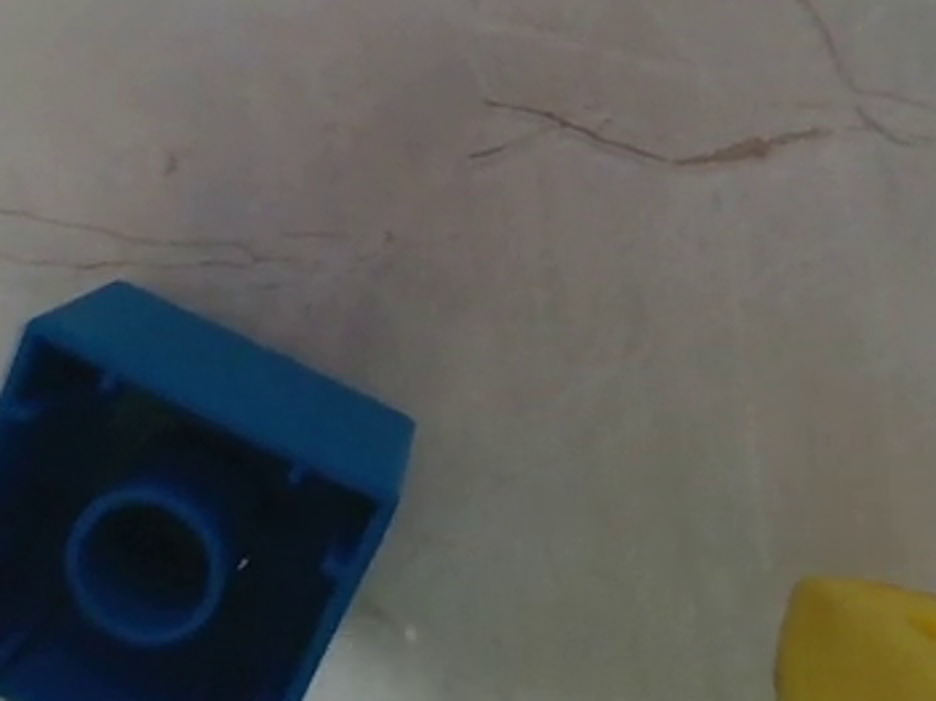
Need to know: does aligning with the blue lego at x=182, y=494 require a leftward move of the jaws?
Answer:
yep
